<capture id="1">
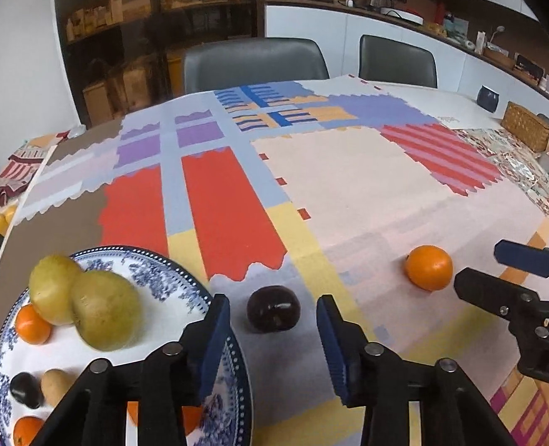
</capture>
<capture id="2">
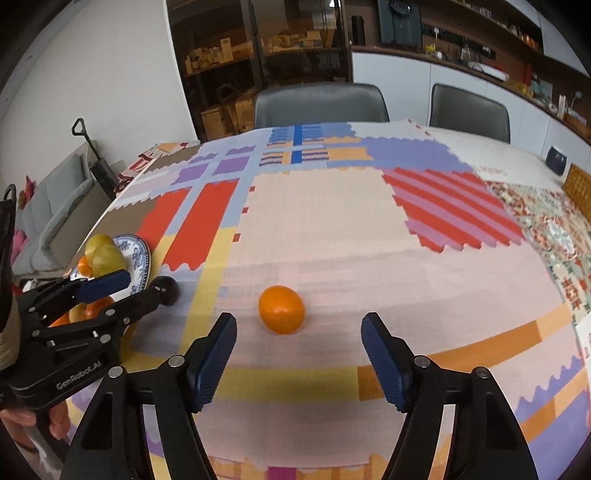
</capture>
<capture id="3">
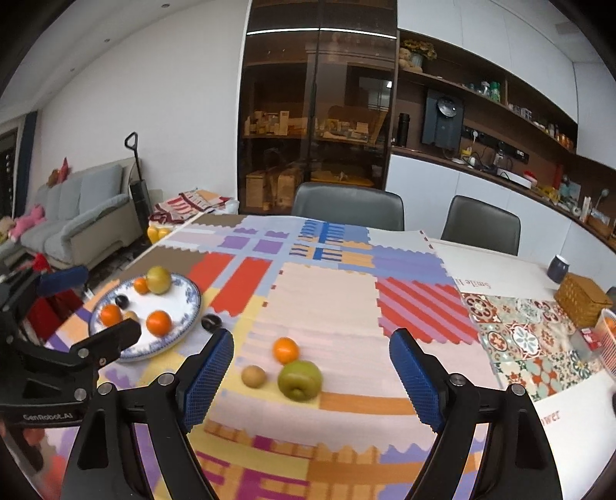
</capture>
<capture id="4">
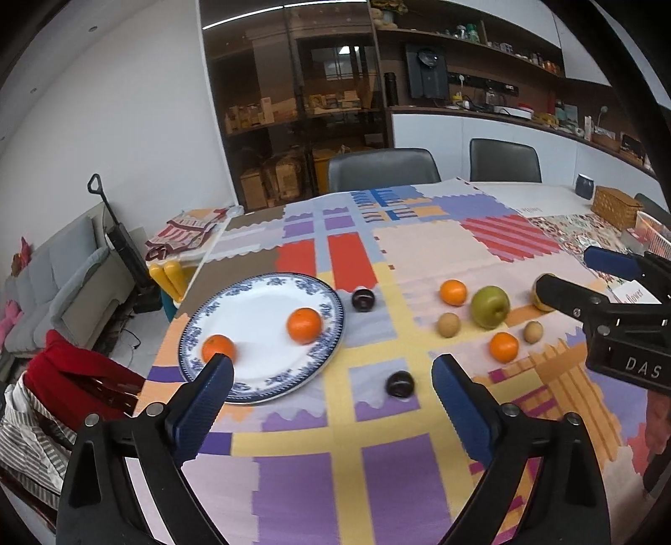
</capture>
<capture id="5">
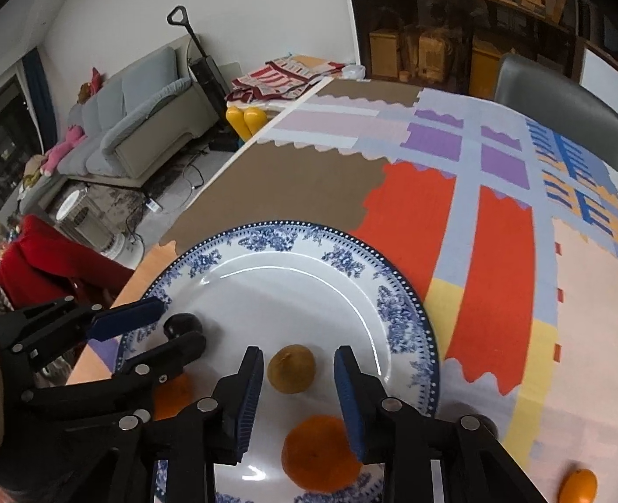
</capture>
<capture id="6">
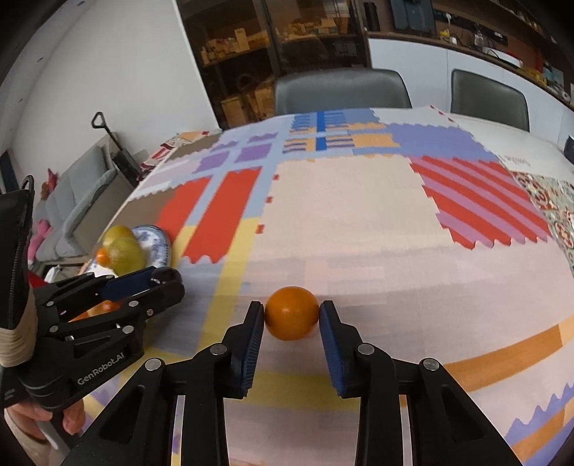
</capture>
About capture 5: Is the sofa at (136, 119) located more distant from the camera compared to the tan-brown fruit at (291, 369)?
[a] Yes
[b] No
a
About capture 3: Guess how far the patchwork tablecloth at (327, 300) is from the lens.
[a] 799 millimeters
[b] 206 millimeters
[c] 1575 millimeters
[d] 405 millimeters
d
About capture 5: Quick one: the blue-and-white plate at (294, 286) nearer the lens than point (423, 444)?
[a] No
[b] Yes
a
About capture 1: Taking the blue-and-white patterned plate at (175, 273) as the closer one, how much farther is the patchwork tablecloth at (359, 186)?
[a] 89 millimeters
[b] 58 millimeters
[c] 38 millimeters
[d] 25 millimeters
a
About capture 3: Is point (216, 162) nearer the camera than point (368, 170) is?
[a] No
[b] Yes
a
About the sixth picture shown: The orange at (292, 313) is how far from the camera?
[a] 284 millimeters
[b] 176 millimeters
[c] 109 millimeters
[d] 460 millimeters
c
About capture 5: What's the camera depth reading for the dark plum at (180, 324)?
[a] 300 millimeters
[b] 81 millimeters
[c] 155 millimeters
c
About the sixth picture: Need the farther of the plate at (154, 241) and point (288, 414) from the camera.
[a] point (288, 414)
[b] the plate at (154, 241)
b
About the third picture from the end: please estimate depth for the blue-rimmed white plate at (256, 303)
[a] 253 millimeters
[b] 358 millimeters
b
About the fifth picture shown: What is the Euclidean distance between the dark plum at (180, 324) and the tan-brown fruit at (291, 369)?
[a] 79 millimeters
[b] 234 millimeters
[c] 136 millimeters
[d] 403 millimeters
a
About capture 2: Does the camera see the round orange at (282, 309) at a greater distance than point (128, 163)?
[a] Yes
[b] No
b
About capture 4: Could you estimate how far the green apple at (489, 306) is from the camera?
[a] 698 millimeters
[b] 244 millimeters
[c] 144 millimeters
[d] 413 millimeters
b
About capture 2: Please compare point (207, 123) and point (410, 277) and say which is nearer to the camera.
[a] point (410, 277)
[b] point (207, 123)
a
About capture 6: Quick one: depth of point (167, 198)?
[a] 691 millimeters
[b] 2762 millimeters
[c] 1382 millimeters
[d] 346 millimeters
d
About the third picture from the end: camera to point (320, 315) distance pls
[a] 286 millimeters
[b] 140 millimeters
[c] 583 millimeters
a
